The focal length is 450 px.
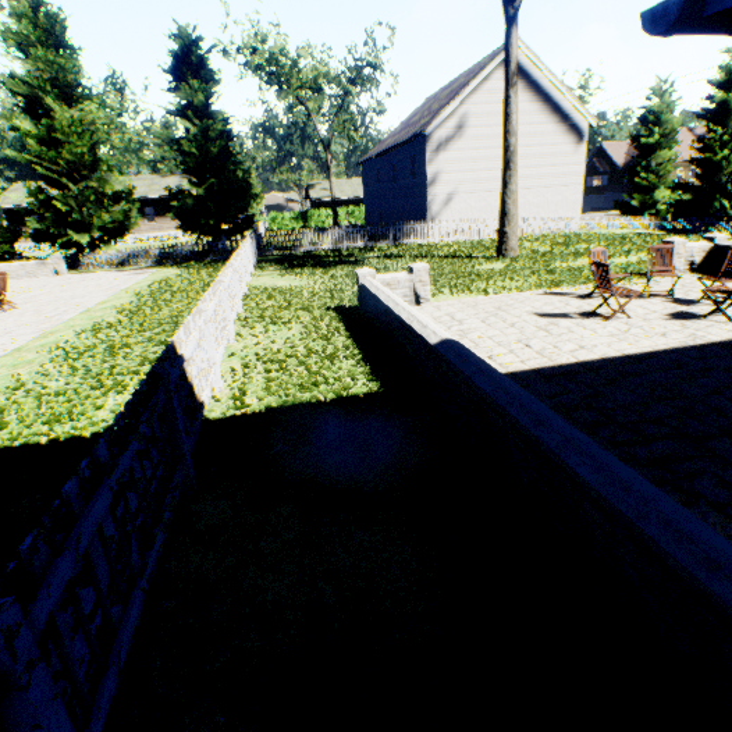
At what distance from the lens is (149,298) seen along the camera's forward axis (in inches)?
596

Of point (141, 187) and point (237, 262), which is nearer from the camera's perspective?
point (237, 262)

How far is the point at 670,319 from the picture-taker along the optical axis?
337 inches

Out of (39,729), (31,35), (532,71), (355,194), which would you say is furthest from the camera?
(355,194)

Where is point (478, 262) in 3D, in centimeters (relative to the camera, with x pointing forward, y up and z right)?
(1714, 404, 435)

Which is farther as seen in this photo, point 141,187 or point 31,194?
point 141,187

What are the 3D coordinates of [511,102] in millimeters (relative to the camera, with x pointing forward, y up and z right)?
(15982, 9646, 5314)

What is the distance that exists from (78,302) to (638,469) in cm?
1660

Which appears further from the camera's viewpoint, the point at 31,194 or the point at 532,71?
the point at 532,71

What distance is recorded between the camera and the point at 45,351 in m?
9.87

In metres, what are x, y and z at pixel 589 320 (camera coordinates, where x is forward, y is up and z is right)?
(8.87, 0.92, 4.49)

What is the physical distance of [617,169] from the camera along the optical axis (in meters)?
72.1

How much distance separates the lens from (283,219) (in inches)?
1922

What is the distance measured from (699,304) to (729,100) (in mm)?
27038

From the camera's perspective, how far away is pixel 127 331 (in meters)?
10.6

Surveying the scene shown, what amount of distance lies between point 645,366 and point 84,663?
711 cm

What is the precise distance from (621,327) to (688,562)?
23.2 ft

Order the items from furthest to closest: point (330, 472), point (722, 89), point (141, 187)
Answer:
point (141, 187) → point (722, 89) → point (330, 472)

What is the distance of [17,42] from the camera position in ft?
69.7

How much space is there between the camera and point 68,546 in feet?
7.28

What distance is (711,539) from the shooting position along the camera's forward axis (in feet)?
7.47

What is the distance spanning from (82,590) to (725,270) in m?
11.9

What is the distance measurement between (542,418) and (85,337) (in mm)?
10927
